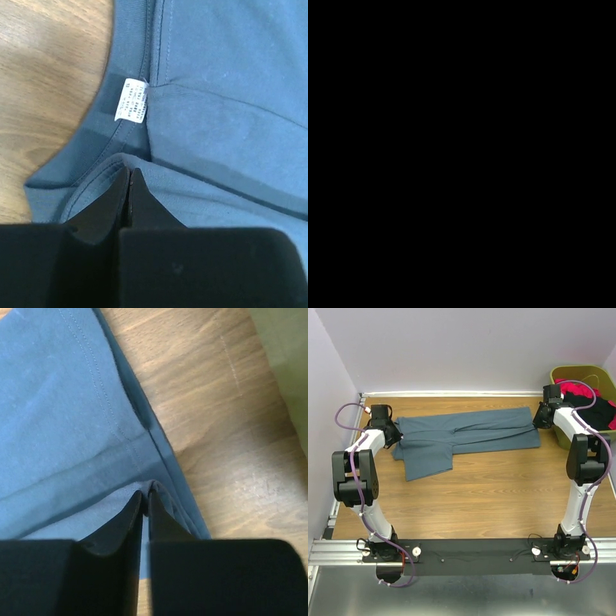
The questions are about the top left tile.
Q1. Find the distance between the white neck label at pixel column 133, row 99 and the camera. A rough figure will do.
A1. approx. 18 cm

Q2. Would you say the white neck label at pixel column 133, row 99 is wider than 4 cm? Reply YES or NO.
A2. NO

